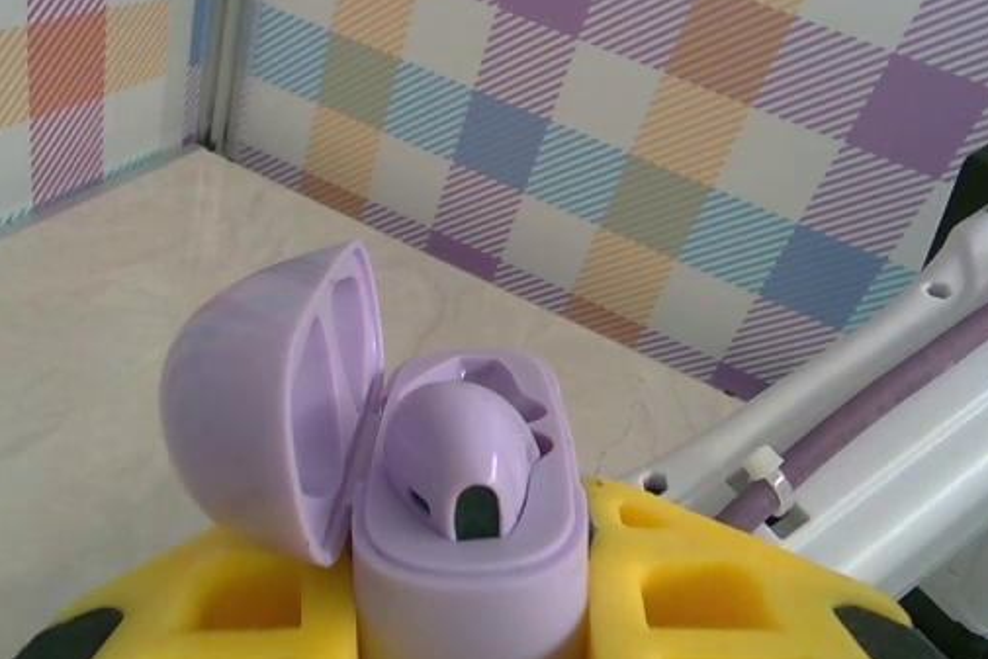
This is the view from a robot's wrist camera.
**Question:** Would the centre of the photo get closer to the lilac charging case at [278, 403] if the lilac charging case at [278, 403] were nudged slightly leftward?
**Answer:** no

**Question:** With pixel columns counted from the left edge, is the centre column minus the lilac charging case at [278, 403]'s column negative or positive?
**Answer:** positive

